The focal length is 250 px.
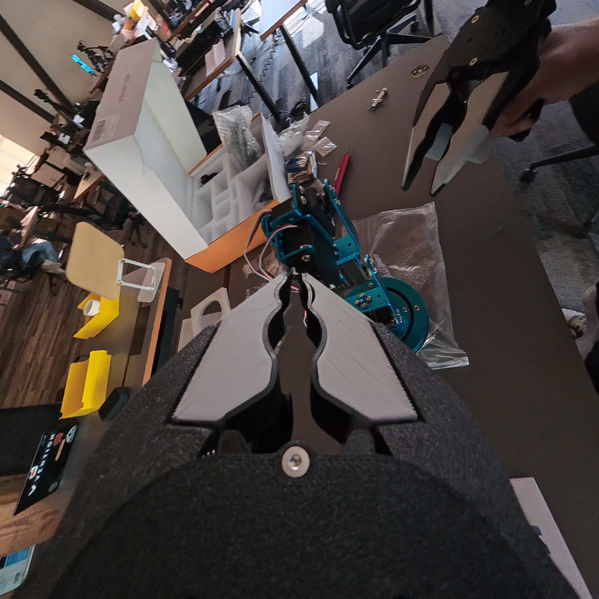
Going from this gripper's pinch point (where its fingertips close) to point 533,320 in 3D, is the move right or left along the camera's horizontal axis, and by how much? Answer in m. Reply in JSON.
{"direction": "right", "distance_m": 0.297}

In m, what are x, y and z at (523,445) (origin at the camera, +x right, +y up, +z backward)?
(0.258, -0.169, -0.289)

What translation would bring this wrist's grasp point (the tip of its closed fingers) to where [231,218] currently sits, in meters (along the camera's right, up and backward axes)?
(-0.166, 0.180, -0.455)

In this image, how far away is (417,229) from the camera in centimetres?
42.9

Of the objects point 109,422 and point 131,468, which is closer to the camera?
point 131,468

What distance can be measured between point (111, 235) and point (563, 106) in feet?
16.722

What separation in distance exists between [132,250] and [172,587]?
4.180 m

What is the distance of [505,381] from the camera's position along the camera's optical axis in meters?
0.315

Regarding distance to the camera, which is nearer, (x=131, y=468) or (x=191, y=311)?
(x=131, y=468)

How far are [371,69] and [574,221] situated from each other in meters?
2.016

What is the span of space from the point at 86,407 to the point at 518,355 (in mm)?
1603

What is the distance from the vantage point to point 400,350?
0.275 feet

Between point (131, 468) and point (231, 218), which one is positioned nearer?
point (131, 468)

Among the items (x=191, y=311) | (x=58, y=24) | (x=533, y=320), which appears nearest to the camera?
(x=533, y=320)

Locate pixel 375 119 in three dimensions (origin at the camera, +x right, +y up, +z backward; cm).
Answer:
(16.9, 39.9, -55.8)

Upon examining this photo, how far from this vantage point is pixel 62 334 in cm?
398.1

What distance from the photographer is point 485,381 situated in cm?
32.4

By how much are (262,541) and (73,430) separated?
5.947 ft

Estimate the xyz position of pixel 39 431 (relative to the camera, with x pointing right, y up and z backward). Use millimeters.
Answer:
(-1997, -1011, -1928)

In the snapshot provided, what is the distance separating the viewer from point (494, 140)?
1.461 meters

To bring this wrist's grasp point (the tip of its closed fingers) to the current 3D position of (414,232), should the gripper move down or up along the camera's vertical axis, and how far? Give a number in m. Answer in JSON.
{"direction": "up", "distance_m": 0.101}

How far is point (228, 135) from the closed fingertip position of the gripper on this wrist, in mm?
654

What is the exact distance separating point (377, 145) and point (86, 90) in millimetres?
7325

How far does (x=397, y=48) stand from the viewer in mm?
2069

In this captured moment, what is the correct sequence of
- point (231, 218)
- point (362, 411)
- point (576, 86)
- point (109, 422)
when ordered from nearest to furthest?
point (362, 411), point (576, 86), point (231, 218), point (109, 422)

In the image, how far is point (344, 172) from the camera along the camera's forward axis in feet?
1.777

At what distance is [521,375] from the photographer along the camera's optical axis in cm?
30.9
